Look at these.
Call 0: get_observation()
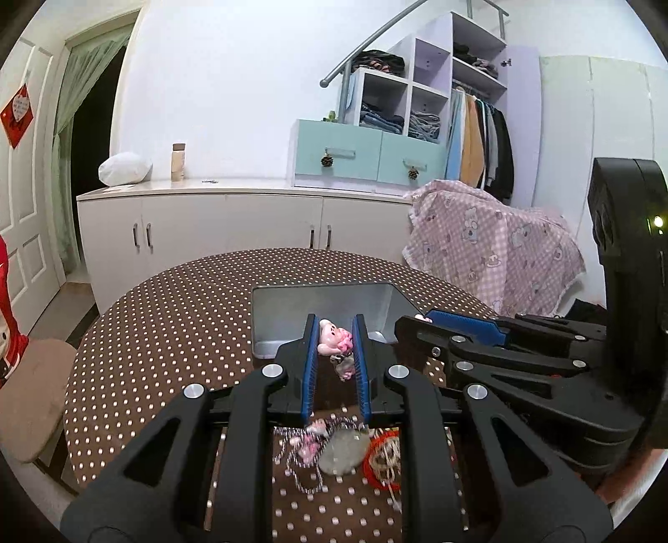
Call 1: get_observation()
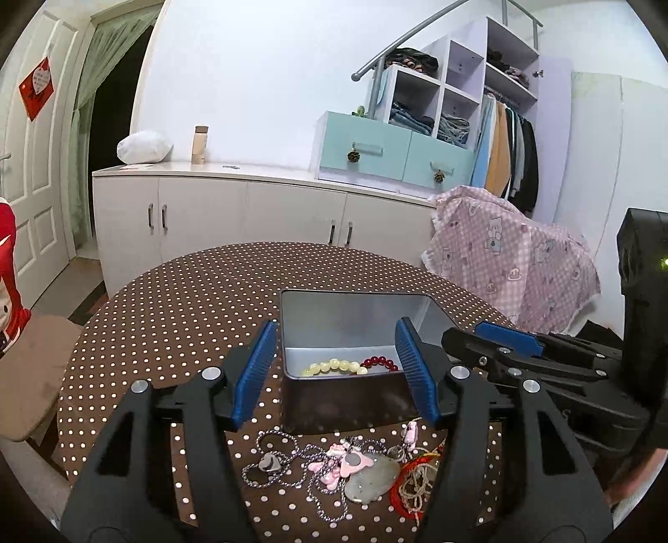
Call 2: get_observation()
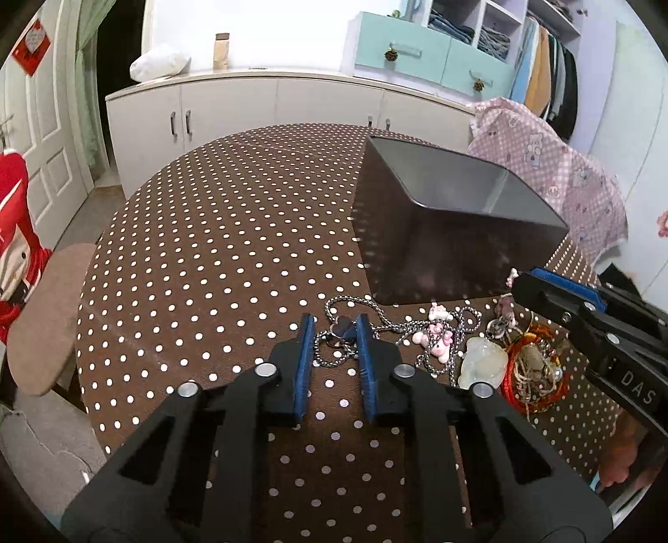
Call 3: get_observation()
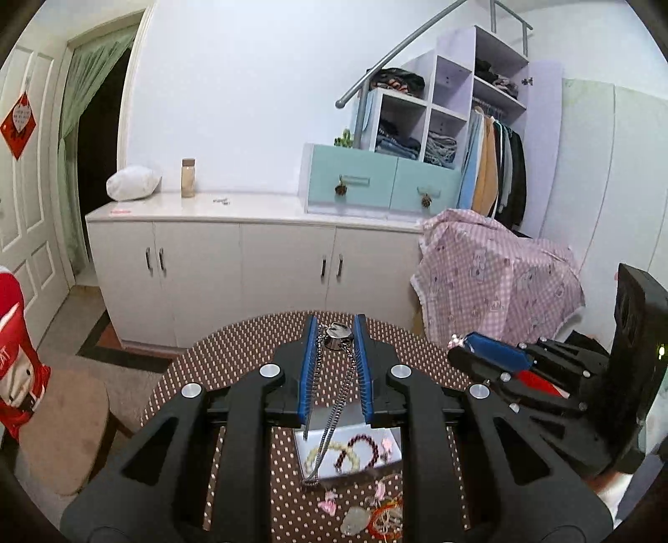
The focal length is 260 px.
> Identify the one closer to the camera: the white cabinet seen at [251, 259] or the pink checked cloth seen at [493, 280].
The white cabinet seen at [251, 259] and the pink checked cloth seen at [493, 280] differ in depth, and the closer of them is the pink checked cloth.
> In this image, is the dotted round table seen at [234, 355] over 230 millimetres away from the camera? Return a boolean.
True
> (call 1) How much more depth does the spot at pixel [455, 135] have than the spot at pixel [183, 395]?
The spot at pixel [455, 135] is more remote from the camera than the spot at pixel [183, 395] by 1017 millimetres.
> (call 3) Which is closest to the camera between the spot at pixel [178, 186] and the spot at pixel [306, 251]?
Comparing the spot at pixel [178, 186] with the spot at pixel [306, 251], the nearer to the camera is the spot at pixel [306, 251].
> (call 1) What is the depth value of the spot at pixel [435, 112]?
Seen from the camera, the spot at pixel [435, 112] lies at a depth of 988 millimetres.
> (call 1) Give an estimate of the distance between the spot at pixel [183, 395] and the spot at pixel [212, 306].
Measured in 3D, the distance from the spot at pixel [183, 395] to the spot at pixel [212, 306] is 222 millimetres.
